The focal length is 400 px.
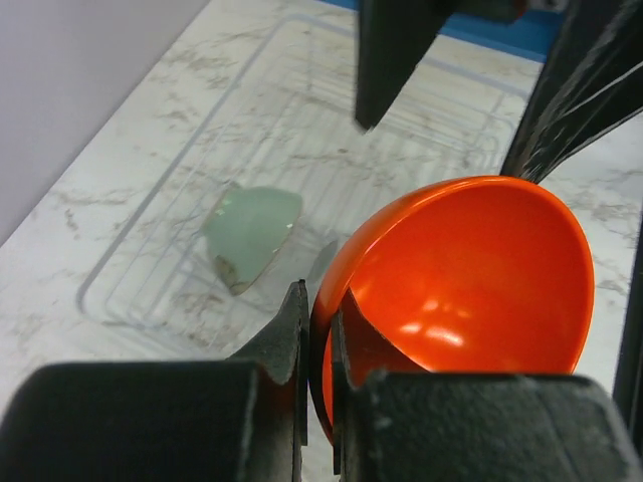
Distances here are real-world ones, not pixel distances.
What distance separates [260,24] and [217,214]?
410mm

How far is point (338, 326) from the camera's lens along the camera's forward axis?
0.324 ft

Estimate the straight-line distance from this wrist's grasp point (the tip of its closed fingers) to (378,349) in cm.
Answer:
6.6

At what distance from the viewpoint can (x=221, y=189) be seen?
502 millimetres

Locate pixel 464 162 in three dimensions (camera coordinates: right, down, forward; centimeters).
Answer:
(18.3, -10.7, 52.3)

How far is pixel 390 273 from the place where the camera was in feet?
0.556

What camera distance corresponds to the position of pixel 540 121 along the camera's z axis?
0.135m

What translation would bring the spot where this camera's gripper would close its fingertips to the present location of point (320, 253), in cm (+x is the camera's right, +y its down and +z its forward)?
(-0.6, -0.5, 32.1)

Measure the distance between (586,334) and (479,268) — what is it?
47mm

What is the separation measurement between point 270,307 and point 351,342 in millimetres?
366

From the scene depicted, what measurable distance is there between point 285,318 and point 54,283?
1.518 ft

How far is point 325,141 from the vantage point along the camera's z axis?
1.749 ft

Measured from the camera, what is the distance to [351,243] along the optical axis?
12.1 cm

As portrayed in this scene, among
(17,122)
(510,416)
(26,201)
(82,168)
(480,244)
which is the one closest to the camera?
(510,416)

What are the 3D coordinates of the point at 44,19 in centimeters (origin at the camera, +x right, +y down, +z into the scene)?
(-30.1, -23.7, 41.6)

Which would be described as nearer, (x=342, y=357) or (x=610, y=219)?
(x=342, y=357)

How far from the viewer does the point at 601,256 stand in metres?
0.474

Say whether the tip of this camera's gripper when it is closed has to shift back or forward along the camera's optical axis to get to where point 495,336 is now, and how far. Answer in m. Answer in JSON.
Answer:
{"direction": "forward", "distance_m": 0.027}

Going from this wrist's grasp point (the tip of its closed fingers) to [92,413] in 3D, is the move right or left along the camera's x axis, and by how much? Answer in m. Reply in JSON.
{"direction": "left", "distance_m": 0.018}

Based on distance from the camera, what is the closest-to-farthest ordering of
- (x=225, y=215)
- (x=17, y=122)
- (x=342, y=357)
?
(x=342, y=357) < (x=225, y=215) < (x=17, y=122)

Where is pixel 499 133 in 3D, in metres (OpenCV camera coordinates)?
(0.239, -0.151, 0.543)

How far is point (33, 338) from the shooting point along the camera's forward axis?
0.428 meters

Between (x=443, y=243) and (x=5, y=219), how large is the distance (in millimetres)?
527

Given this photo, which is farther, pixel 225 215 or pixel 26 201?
pixel 26 201

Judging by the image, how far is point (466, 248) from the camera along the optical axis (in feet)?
0.546

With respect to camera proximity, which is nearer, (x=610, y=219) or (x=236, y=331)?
(x=236, y=331)

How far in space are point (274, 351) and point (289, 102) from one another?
526 millimetres
